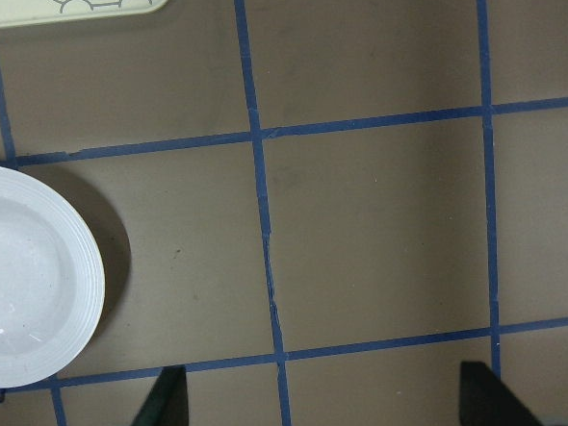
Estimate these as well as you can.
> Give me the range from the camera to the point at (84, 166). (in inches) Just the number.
18
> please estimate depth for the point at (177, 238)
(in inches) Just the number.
18
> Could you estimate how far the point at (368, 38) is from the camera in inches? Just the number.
17
